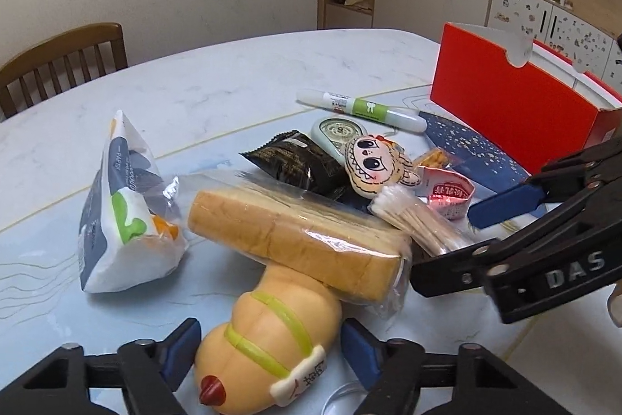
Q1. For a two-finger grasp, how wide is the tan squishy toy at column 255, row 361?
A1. 4.2 centimeters

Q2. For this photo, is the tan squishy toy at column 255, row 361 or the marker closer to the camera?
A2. the tan squishy toy

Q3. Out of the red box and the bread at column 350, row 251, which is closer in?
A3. the bread

